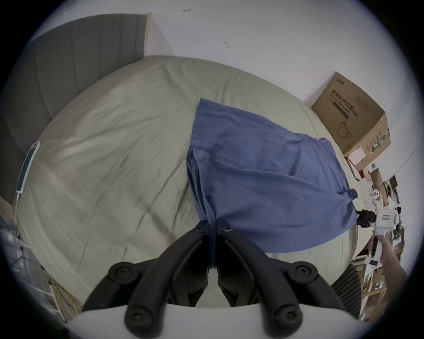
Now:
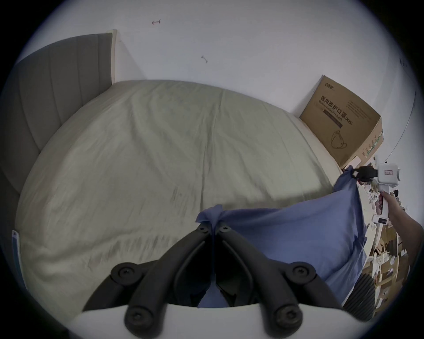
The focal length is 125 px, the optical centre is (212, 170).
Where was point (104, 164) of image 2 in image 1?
[146, 93]
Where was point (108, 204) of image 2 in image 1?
[147, 109]
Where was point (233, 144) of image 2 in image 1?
[242, 99]
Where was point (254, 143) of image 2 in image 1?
[259, 103]
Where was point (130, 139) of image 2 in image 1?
[166, 84]
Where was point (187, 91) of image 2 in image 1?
[210, 66]
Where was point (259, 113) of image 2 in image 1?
[269, 91]
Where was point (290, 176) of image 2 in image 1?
[287, 129]
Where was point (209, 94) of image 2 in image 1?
[228, 71]
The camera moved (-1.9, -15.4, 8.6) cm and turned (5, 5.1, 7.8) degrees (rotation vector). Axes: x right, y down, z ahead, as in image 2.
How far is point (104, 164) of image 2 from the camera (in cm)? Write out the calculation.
In image 1: (146, 93)
Lens distortion: too large to triangulate
Depth: about 19.4 cm
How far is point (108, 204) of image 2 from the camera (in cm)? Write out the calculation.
In image 1: (147, 109)
Lens distortion: too large to triangulate
Depth: about 15.5 cm
